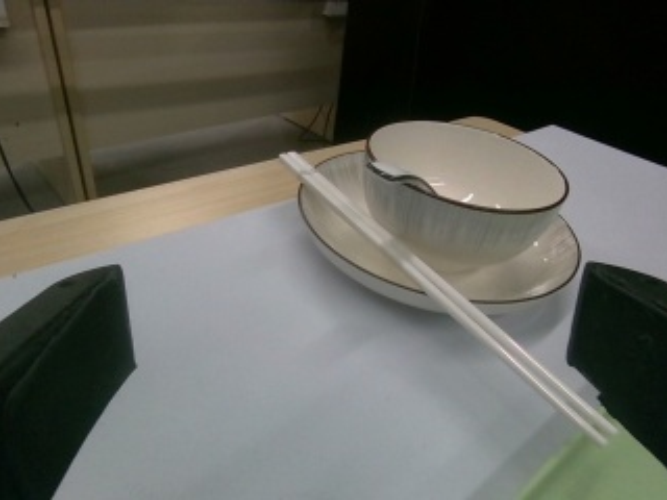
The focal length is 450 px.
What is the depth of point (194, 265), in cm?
27.7
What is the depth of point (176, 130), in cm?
153.7
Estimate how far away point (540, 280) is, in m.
0.27
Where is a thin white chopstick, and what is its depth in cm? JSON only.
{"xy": [478, 323], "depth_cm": 21.5}
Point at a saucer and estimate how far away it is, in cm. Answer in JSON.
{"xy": [505, 286], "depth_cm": 27.5}
